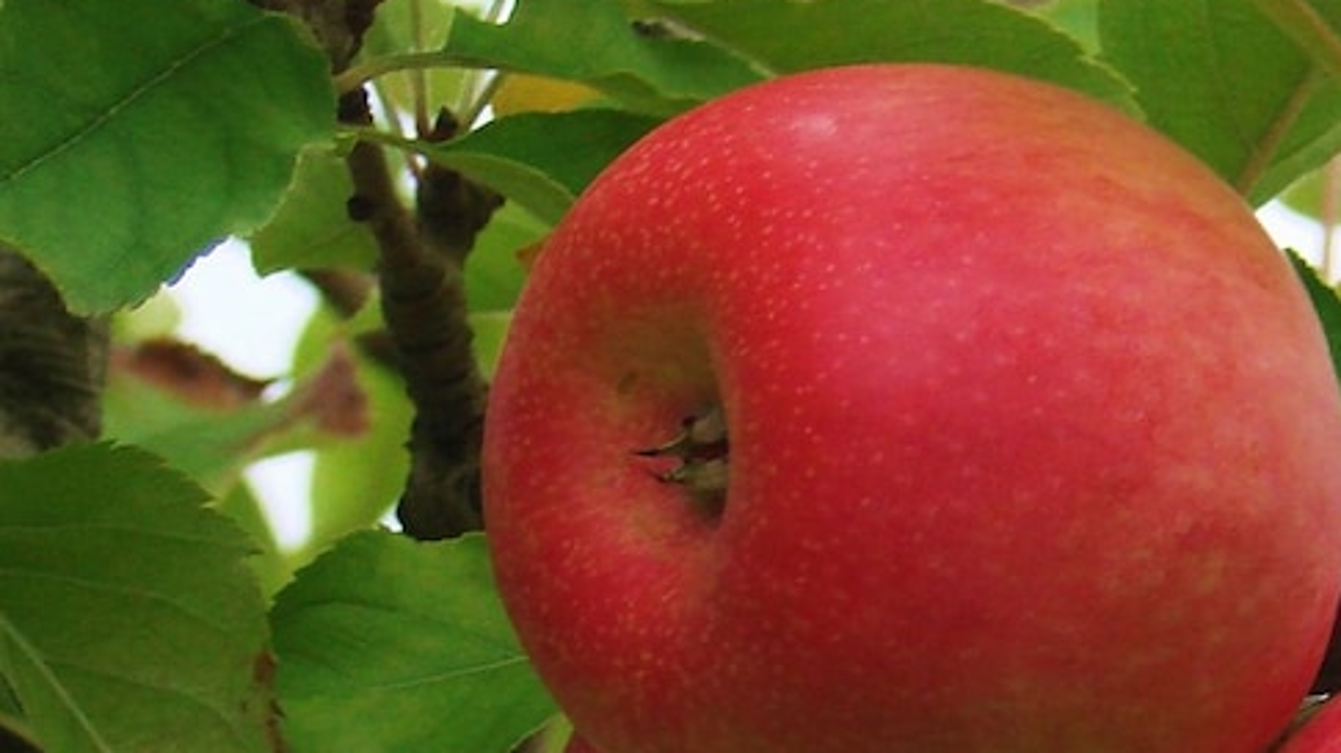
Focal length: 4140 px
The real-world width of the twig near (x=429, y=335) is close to 1 centimeter.
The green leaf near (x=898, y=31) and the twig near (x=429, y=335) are 7 centimeters apart.
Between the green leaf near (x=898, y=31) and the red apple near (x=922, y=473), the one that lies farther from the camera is the green leaf.
